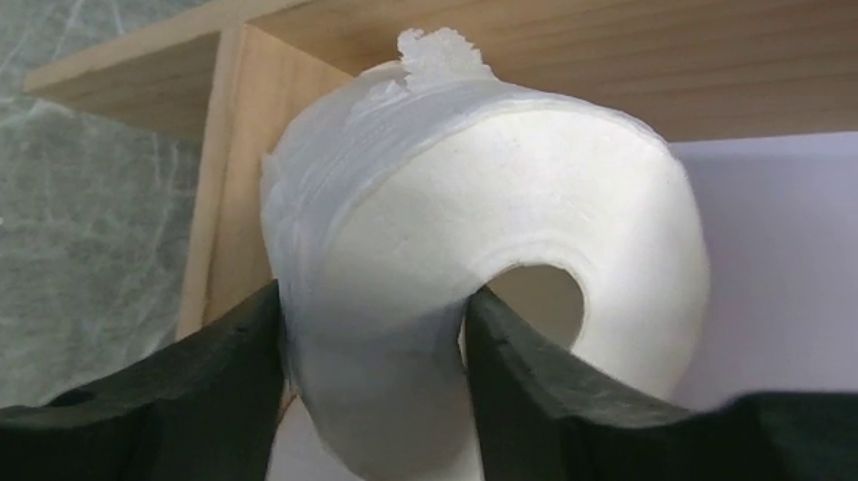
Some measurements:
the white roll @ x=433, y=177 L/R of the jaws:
right
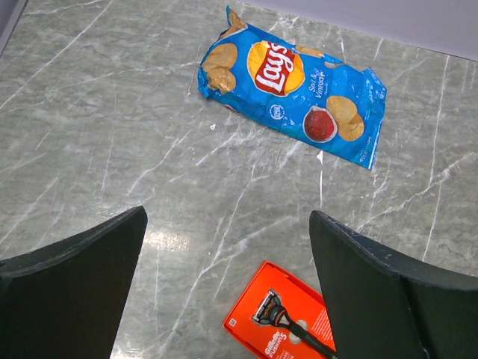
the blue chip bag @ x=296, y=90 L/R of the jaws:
right
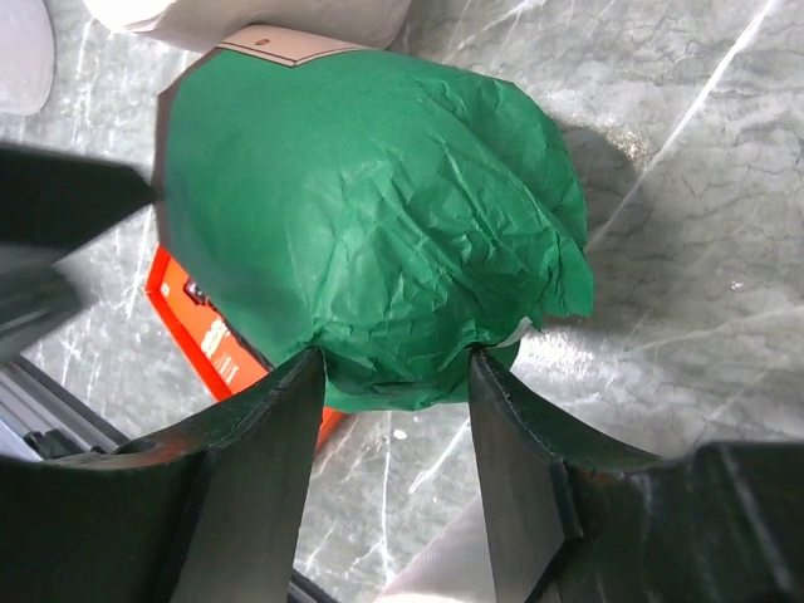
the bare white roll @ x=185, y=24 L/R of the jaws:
left
